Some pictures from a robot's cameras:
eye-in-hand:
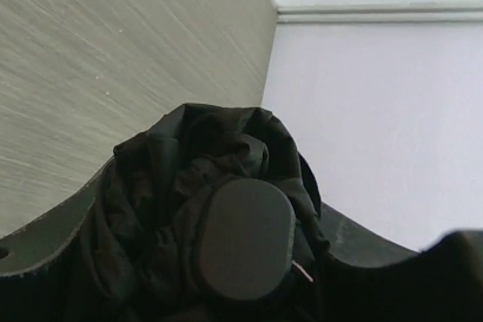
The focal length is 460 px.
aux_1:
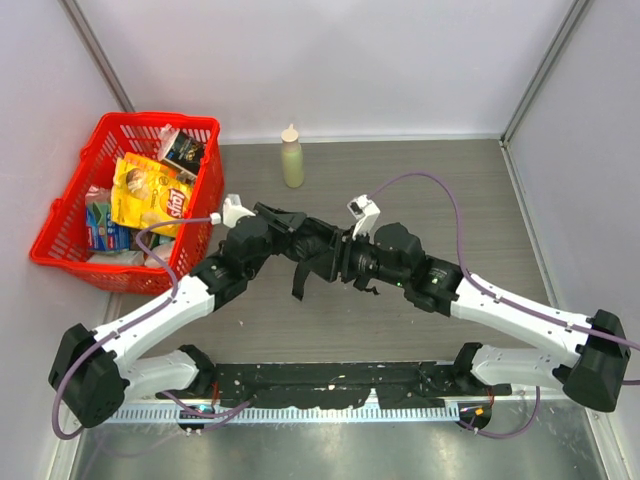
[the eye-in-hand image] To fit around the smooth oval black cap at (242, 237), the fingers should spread 0.6 inches.
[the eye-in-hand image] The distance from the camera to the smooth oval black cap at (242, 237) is 3.1 inches.
